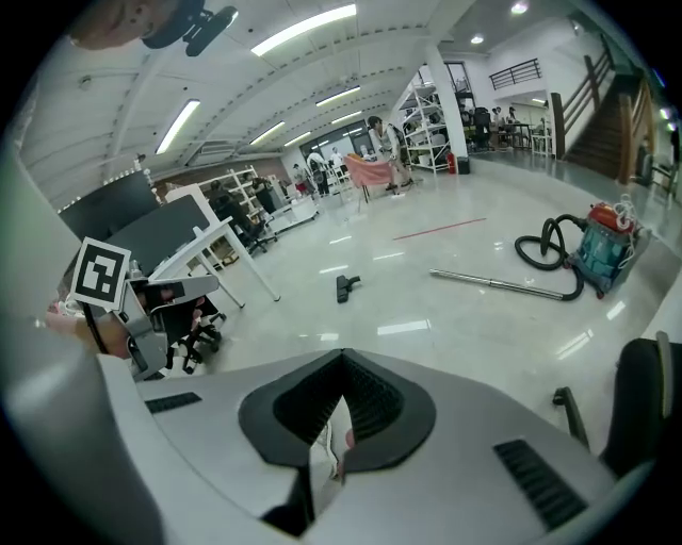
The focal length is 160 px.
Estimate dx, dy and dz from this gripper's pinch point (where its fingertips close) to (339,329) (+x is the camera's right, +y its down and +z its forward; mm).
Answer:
(-23, 275, 764)

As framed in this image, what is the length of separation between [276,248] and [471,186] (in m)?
3.177

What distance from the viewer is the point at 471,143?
2993mm

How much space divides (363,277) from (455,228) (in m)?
0.921

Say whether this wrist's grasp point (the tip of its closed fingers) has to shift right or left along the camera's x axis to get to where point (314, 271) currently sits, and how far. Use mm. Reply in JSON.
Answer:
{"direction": "left", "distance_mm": 268}

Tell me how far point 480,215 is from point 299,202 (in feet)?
9.158

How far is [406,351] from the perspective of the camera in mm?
641

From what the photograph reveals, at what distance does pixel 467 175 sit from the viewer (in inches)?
92.64

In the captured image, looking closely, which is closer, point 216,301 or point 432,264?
point 432,264

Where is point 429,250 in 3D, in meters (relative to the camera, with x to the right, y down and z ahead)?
(0.635, -0.154, 1.112)

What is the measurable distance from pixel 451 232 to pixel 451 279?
57.4cm

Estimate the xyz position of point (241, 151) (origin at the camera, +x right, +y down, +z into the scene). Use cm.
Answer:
(-359.2, -416.0, 423.6)

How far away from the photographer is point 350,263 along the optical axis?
136.4cm

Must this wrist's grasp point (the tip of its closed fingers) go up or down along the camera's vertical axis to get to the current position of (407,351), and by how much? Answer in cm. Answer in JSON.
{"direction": "down", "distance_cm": 30.3}

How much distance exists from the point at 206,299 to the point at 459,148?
441.1 centimetres

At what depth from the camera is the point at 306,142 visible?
16.648ft

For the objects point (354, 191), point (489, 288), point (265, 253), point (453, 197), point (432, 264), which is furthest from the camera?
point (354, 191)

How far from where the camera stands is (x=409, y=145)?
4117 millimetres

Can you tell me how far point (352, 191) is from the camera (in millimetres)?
4227

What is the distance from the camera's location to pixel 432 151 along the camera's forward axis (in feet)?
8.614

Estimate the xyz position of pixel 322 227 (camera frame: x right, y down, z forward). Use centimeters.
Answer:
(-35.5, -69.7, 247.4)

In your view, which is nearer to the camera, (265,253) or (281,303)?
(281,303)

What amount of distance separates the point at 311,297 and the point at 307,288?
133 mm

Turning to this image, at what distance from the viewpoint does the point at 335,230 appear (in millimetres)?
2129

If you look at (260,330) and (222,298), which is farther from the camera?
(222,298)

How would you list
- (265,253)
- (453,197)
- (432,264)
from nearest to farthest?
(432,264)
(453,197)
(265,253)

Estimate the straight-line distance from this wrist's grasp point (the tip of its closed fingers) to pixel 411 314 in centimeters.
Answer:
77.8
